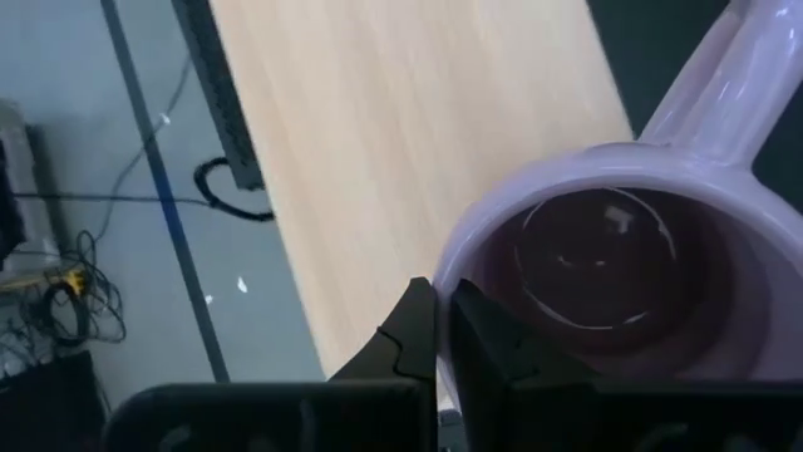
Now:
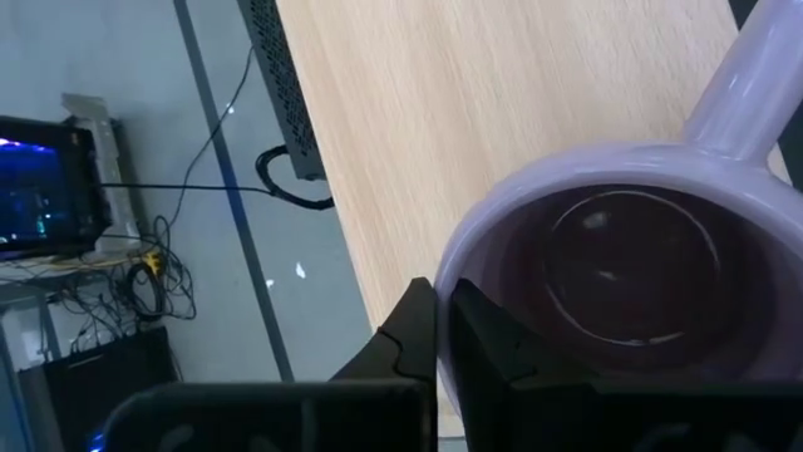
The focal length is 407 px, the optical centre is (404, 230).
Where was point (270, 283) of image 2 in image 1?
[209, 299]
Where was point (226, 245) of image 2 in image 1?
[160, 260]
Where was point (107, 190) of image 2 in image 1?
[20, 202]
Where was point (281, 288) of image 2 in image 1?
[222, 303]
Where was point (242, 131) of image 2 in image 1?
[179, 141]
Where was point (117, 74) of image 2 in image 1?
[33, 77]
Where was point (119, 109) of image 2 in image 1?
[36, 115]
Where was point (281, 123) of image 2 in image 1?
[220, 134]
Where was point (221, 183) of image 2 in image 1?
[155, 195]
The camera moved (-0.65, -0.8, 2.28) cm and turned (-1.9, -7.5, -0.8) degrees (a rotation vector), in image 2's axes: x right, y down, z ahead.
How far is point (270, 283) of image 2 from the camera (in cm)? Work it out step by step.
In image 1: (209, 299)
Lens distortion: small
Corrected for the turn = (209, 299) rotated by (1.9, 7.5, 0.8) degrees = (271, 280)
Parallax in y = 280 - 283 = -3 px, too small to triangulate
Depth ≈ 162.8 cm
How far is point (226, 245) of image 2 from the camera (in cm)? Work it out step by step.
In image 1: (160, 260)
Lens distortion: small
Corrected for the turn = (160, 260) rotated by (1.9, 7.5, 0.8) degrees = (228, 242)
Parallax in y = 242 - 245 = -3 px, too small to triangulate
Depth ≈ 171.9 cm
